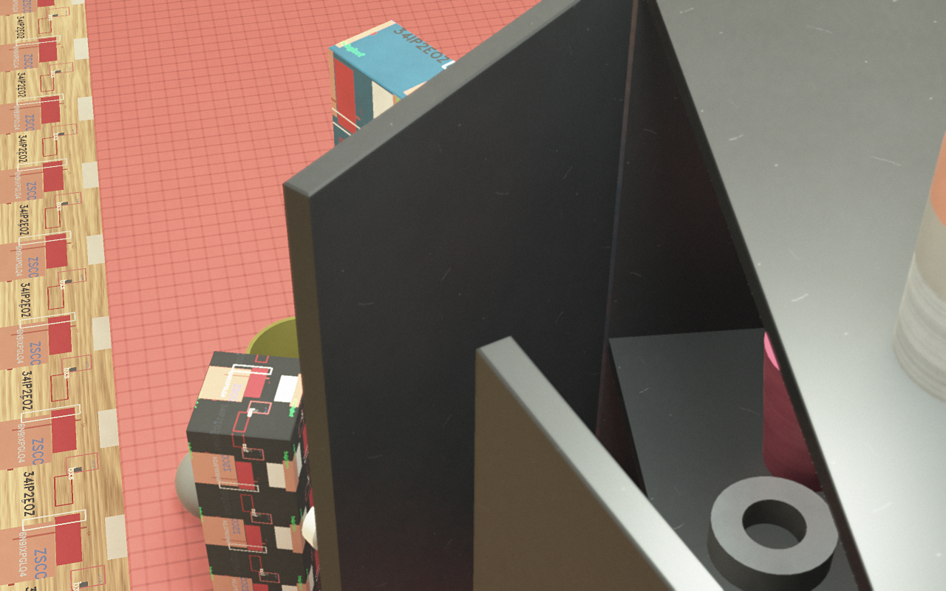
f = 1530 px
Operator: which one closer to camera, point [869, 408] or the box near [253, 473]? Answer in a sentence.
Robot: Point [869, 408] is closer.
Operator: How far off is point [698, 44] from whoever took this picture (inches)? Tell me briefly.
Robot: Roughly 26.4 inches from the viewpoint.
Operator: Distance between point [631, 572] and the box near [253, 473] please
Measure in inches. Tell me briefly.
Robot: 19.1 inches or so.
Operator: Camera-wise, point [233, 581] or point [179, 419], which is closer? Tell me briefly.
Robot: Point [233, 581], by the look of it.
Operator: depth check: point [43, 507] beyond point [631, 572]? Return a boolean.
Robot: True
